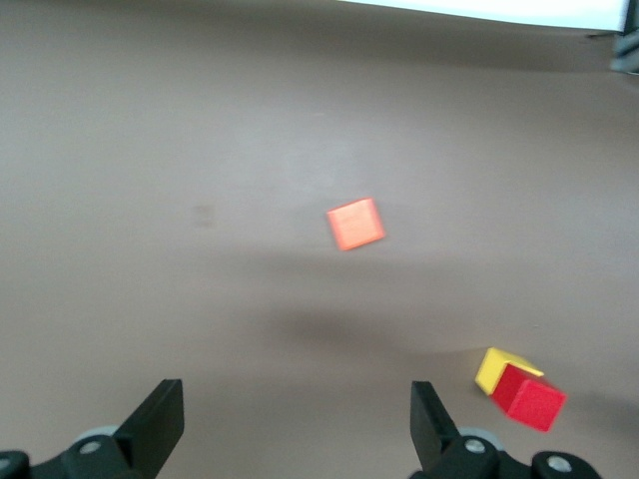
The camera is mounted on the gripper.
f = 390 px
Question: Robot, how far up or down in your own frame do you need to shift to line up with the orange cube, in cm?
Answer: up by 6.0 centimetres

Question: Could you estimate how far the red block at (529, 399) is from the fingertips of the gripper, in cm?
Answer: 36.3 centimetres

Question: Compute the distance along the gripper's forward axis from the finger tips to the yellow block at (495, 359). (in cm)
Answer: 31.5 centimetres

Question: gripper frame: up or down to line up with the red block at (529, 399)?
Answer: down

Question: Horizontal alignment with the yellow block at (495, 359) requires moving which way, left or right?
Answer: right

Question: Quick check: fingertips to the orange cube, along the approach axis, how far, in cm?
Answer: 28.9 centimetres

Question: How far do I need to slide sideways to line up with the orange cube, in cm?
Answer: right by 4.8 centimetres

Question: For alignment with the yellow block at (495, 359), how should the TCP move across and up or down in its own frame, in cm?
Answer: right by 22.9 centimetres, down by 11.3 centimetres

